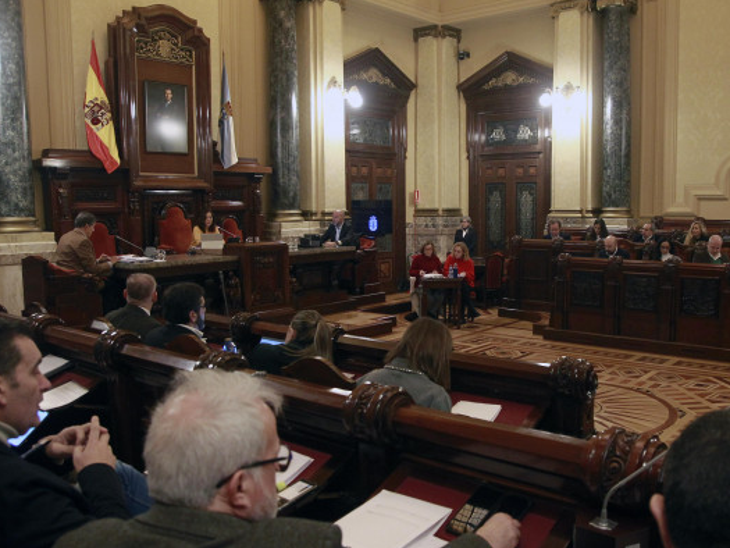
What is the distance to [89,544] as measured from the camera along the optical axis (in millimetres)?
1166

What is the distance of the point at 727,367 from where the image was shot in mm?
6139

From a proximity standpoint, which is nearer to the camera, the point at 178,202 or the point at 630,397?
the point at 630,397

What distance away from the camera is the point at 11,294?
7.14 metres

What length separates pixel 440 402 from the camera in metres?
2.49

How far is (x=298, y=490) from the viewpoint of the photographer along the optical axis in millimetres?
1983

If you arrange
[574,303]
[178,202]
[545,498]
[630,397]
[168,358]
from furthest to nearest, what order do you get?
[178,202], [574,303], [630,397], [168,358], [545,498]

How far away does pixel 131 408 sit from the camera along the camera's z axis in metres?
3.15

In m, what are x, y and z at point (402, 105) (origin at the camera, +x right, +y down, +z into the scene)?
(0.64, -2.86, 12.26)

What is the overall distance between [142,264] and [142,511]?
17.4ft

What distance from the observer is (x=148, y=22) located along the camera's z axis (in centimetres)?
849

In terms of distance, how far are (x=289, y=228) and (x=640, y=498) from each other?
879cm

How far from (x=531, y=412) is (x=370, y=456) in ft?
3.52

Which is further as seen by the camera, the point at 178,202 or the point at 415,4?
the point at 415,4

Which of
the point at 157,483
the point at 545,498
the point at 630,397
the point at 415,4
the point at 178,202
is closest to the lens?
the point at 157,483

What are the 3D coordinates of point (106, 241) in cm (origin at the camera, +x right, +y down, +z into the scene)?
(-284, -36, 810)

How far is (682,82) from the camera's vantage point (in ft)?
33.1

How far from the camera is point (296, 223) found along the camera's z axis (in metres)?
10.1

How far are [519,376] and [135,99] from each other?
6.77 metres

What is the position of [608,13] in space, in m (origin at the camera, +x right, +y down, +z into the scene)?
(3.51, -3.76, 10.30)

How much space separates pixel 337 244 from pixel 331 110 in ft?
6.69

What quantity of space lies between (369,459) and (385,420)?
0.19m
